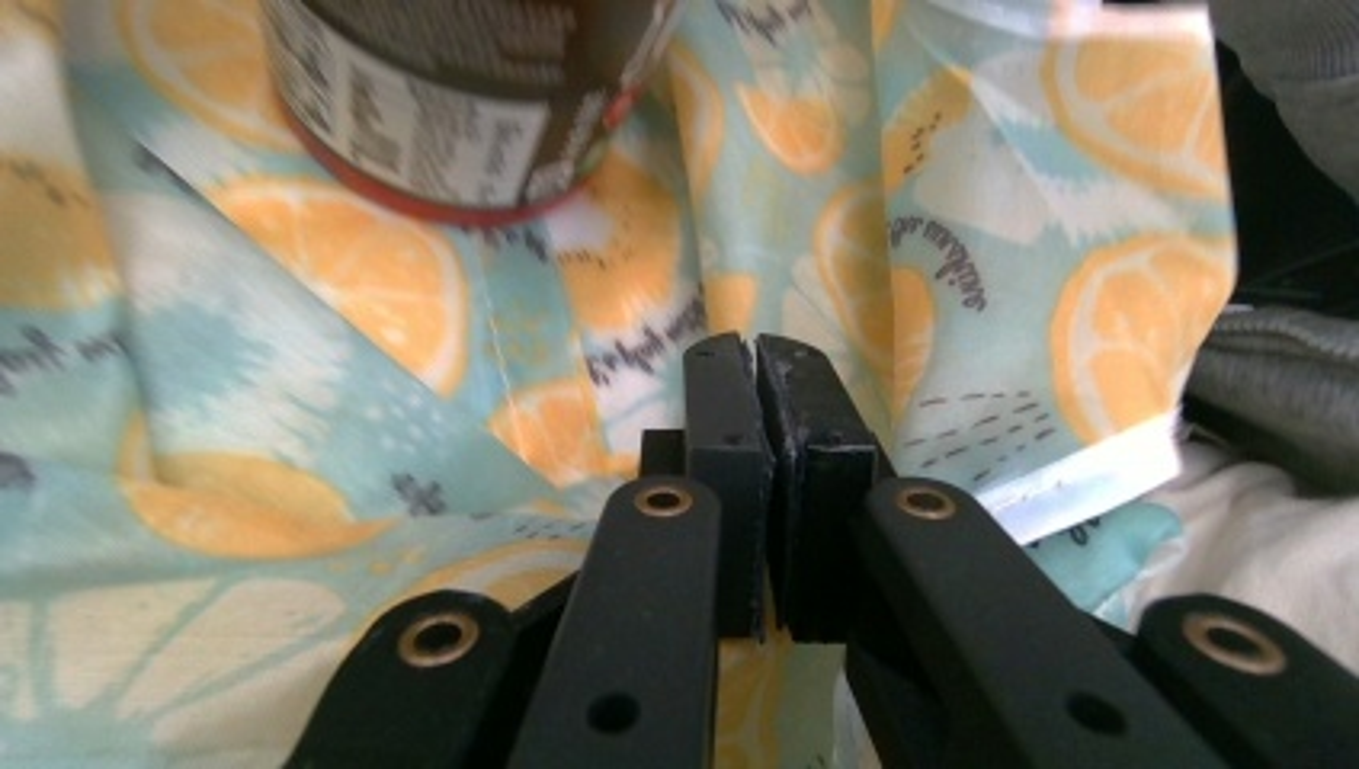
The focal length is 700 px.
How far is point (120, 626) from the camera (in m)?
0.09
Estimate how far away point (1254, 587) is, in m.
0.19
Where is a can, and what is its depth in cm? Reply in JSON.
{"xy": [459, 100], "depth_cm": 9.9}
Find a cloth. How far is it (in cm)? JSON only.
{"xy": [331, 392], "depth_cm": 11.1}
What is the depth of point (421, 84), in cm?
9.7
